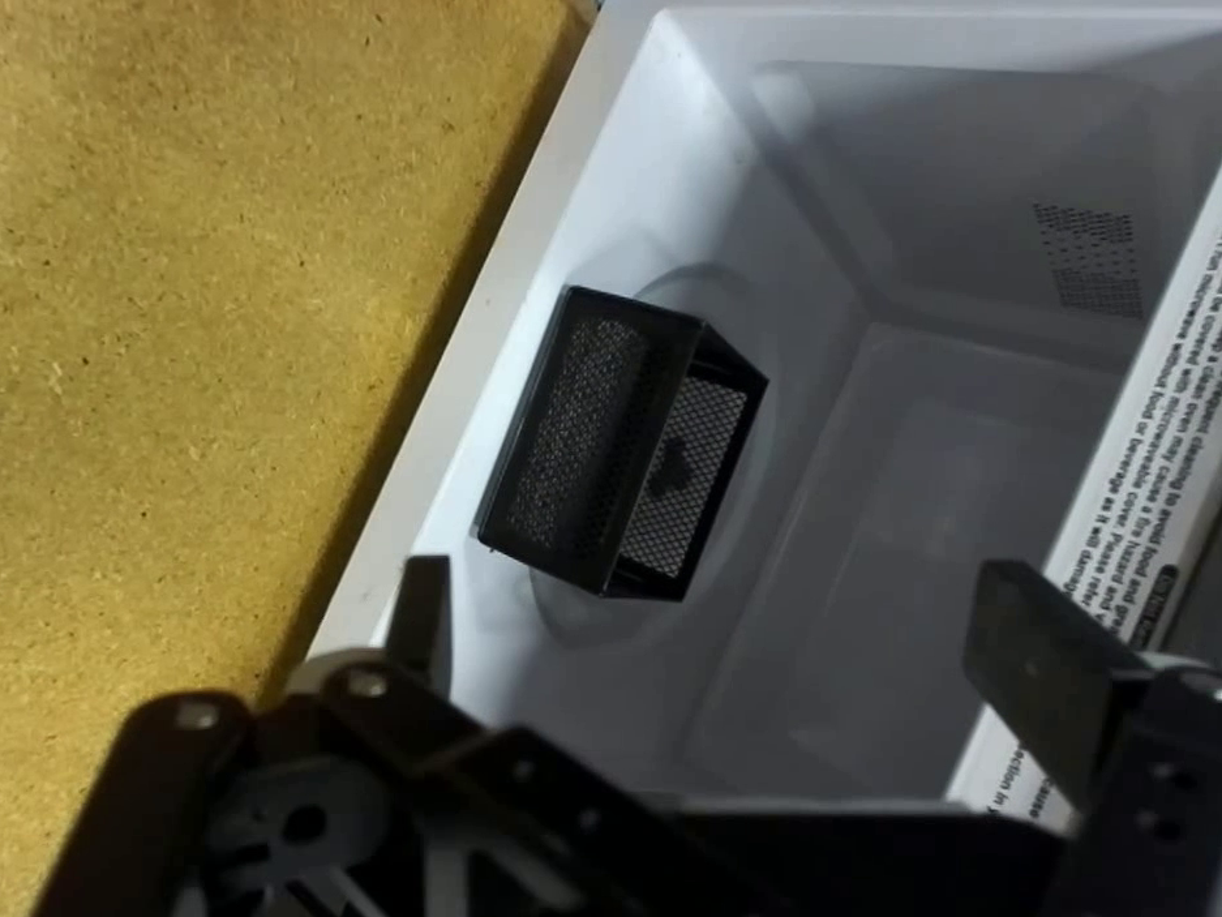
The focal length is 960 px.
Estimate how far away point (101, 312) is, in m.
0.310
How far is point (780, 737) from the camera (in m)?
0.593
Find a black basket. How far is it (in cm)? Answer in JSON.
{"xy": [639, 402], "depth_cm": 37.6}
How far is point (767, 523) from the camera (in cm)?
60.7
